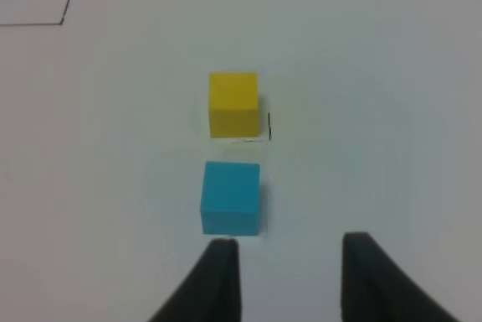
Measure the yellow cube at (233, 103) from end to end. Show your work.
Physical size ≈ 5.4 cm
Endpoints: (233, 73), (233, 137)
Size in pixels = 137 − 73 = 64 px
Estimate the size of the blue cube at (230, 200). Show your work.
Physical size ≈ 5.4 cm
Endpoints: (230, 163), (230, 235)
Size in pixels = 235 − 163 = 72 px
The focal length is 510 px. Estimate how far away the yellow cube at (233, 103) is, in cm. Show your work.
Depth = focal length × physical size ÷ size in pixels = 510 × 5.4 ÷ 64 = 43.0 cm
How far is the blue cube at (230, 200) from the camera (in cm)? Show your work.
Depth = focal length × physical size ÷ size in pixels = 510 × 5.4 ÷ 72 = 38.2 cm
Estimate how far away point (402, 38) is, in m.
0.54
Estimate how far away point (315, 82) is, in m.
0.49
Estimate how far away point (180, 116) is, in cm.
45.5
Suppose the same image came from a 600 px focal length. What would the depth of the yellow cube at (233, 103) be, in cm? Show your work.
Depth = focal length × physical size ÷ size in pixels = 600 × 5.4 ÷ 64 = 50.6 cm
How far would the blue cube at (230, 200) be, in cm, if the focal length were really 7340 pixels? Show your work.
Depth = focal length × physical size ÷ size in pixels = 7340 × 5.4 ÷ 72 = 550.5 cm
